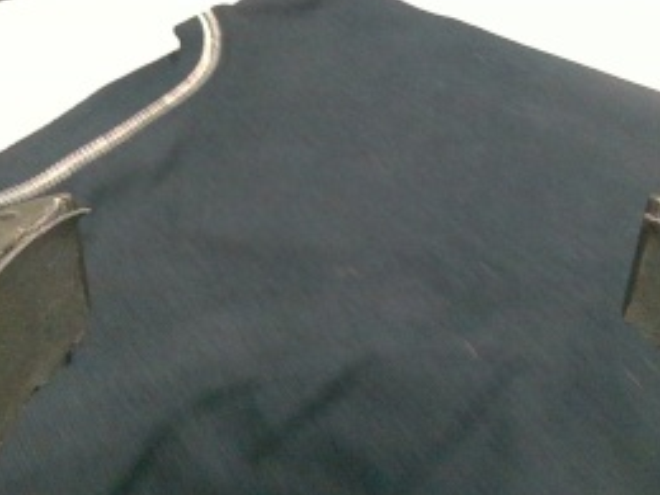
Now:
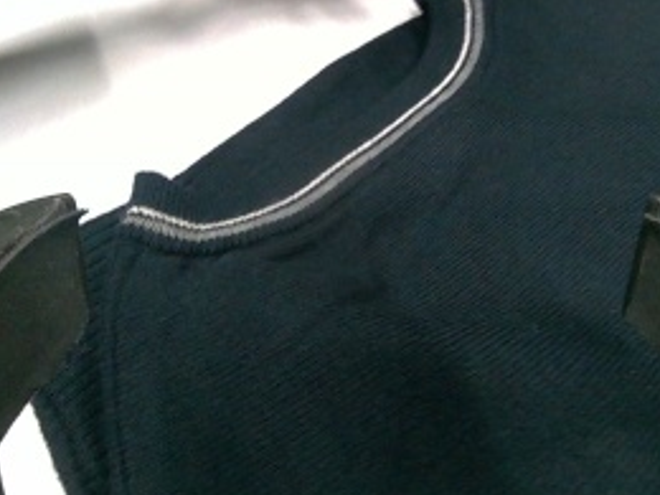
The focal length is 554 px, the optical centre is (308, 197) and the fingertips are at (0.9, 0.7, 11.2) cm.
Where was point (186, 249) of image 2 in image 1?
out of view
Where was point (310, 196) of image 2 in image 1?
[44, 179]
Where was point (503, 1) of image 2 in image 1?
[238, 29]
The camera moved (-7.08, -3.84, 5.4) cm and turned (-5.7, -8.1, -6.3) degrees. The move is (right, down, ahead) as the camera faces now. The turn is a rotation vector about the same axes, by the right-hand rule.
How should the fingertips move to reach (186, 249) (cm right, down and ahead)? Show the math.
Same point in image 1: out of view, so can't triangulate
Estimated depth ~ 15.7 cm
Right of the camera = (x - centre x) * depth / focal length = (186 - 308) * 15.7 / 554 = -3.5 cm
Down from the camera = (y - centre y) * depth / focal length = (249 - 197) * 15.7 / 554 = 1.5 cm
From the fingertips = (right, down, depth) - fingertips = (-3.5, 1.5, 15.7) - (0.9, 0.7, 11.2) = (-4.4, 0.8, 4.5) cm
Is that point where the fingertips would close? no
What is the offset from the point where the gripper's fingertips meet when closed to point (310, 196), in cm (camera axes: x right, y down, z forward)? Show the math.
Same point in image 1: (44, 179)
Lens distortion: small
With the camera's turn undone = (44, 179) rotated by (5.7, 8.1, 6.3) degrees = (139, 102)
Parallax in x = 139 - 310 = -171 px
Pixels from centre = 139 - 308 = -169 px
Depth = (focal length * move right - pixels from centre * move ahead) / parallax = (554 * (-7.08) - (-169) * 5.4) / (-171) = (-3922.32 - (-912.6)) / (-171) = -3009.72 / (-171) = 17.6 cm
Right of the camera = (x - centre x) * depth / focal length = (310 - 308) * 17.6 / 554 = 0.1 cm
Down from the camera = (y - centre y) * depth / focal length = (196 - 197) * 17.6 / 554 = 0.0 cm
From the fingertips = (right, down, depth) - fingertips = (0.1, 0.0, 17.6) - (0.9, 0.7, 11.2) = (-0.8, -0.7, 6.4) cm
Is that point where the fingertips would close? no
